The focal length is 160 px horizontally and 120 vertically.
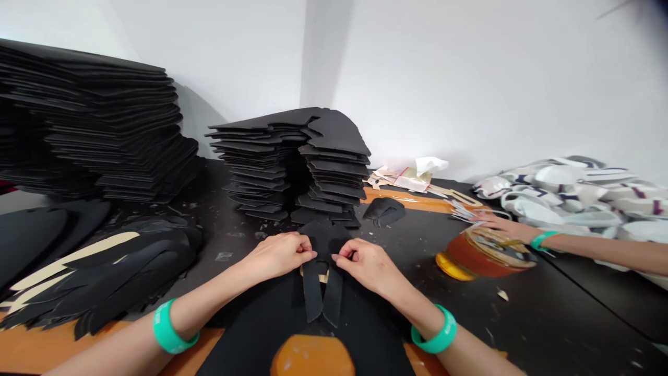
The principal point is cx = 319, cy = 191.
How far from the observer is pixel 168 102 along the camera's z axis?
400 mm

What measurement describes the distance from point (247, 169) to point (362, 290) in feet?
1.10

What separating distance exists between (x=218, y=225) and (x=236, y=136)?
0.25m

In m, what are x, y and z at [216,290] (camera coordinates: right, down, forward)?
(-0.115, 0.146, 0.183)

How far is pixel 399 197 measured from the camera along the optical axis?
54.3 centimetres

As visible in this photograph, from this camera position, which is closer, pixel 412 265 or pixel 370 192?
pixel 412 265

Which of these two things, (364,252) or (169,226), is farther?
(169,226)

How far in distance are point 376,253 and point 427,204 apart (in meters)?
0.38

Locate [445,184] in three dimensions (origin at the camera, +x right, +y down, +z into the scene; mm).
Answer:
(519, -36, 677)

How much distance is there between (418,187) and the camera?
0.56 meters

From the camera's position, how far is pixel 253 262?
214 millimetres

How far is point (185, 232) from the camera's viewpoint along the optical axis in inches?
11.57

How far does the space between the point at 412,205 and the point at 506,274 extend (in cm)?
29.0

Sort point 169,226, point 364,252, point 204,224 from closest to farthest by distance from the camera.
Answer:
point 364,252 → point 169,226 → point 204,224

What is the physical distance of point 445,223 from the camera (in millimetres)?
455

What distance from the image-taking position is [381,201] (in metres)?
0.51

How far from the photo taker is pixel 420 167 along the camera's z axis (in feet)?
1.78

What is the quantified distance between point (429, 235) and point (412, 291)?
24.2cm

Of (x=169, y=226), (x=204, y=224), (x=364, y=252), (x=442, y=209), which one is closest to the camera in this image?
(x=364, y=252)

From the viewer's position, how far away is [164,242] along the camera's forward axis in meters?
0.27

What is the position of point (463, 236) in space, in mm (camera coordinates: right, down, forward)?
(245, 101, 281)

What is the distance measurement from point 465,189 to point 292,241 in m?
0.77

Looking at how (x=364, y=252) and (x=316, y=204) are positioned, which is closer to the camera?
(x=364, y=252)
